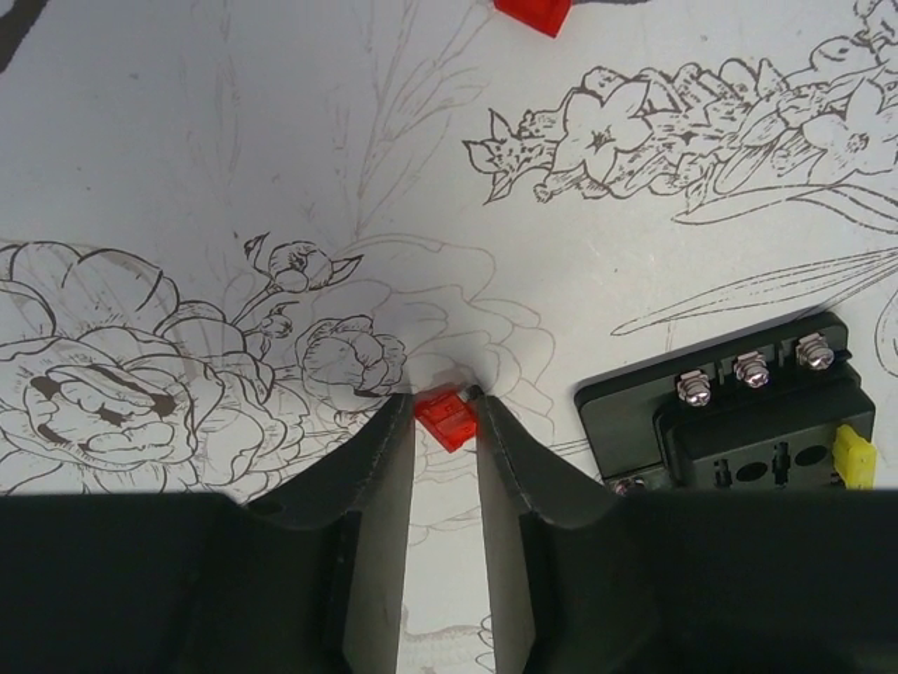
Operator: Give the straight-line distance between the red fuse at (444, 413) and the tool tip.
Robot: My estimate: 0.5 cm.
